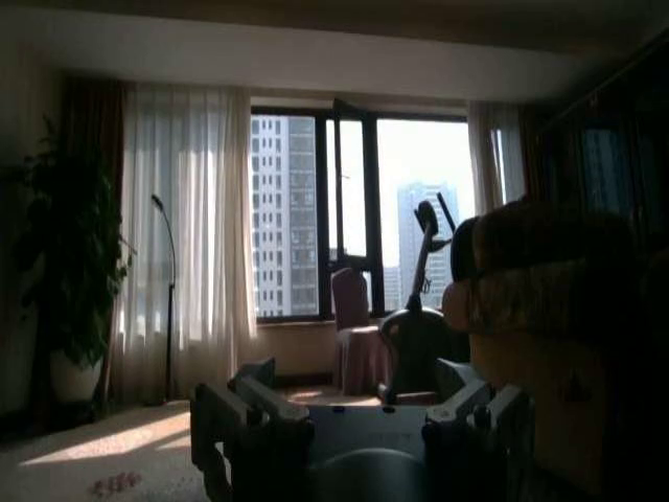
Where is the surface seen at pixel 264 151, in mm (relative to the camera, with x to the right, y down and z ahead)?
(-834, -884, 3852)

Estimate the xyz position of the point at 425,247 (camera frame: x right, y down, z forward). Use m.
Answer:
(0.769, -0.054, 3.009)

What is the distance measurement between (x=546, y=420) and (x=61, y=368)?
3.064 meters

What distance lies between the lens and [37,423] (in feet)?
8.770

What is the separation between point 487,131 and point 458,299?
279.5 centimetres

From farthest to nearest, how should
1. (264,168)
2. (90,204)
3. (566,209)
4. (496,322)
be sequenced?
(264,168), (90,204), (566,209), (496,322)

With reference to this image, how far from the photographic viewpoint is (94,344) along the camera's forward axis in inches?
100.89

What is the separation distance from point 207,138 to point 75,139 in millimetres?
1168

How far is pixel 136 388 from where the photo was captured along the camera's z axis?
316.6 cm

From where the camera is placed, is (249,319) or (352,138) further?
(352,138)

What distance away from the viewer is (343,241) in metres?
3.651

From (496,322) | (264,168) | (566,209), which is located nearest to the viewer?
(496,322)

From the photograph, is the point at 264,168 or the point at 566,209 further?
the point at 264,168

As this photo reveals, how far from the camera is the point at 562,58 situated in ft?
10.456

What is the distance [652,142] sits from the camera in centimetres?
309.8

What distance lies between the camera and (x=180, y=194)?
11.293ft

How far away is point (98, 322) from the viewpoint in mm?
2589

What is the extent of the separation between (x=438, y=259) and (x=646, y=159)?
199.3 cm

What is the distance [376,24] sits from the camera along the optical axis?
2.815 m

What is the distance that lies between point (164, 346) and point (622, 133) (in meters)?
4.709

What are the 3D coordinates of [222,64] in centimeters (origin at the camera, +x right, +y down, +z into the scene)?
(-108.9, -133.8, 317.2)

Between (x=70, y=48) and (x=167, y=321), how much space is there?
1926 mm

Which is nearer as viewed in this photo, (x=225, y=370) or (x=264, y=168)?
(x=225, y=370)
